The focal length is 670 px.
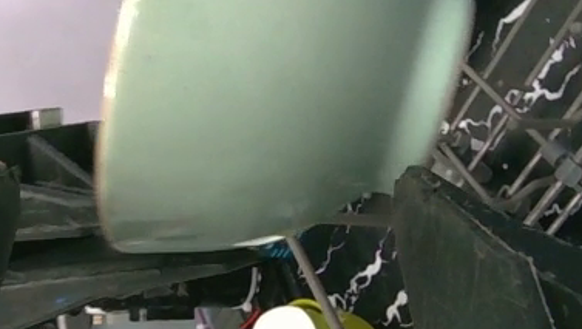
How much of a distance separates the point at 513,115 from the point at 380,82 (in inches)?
9.88

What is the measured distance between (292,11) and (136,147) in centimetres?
4.3

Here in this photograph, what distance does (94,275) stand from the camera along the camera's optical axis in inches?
6.88

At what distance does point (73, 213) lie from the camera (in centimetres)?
17.2

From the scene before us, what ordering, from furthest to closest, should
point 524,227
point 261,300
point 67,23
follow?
point 67,23
point 261,300
point 524,227

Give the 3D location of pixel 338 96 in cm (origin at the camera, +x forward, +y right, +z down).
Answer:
(14.4, 1.0, -1.5)

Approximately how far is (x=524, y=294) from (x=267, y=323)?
0.397 metres

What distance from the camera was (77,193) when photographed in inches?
7.04

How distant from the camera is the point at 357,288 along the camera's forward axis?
0.500 metres

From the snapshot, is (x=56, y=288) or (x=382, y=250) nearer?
(x=56, y=288)

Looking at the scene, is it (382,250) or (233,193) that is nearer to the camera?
(233,193)

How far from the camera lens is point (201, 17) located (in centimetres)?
13.1

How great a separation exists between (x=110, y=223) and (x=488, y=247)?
8.6cm

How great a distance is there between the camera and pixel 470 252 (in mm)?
107

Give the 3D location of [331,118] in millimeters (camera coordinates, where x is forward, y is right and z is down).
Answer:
(146, 8, -10)

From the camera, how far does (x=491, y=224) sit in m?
0.108

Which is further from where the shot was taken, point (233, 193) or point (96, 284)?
point (96, 284)

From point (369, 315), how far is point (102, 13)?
43.5 cm

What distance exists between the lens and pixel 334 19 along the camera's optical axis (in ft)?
0.456

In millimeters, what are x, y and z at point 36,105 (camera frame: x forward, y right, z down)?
(770, -303, -69)

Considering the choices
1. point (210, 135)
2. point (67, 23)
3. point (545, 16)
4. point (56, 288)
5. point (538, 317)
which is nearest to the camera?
point (538, 317)

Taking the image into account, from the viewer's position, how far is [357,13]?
0.141 meters

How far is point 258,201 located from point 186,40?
0.137 ft
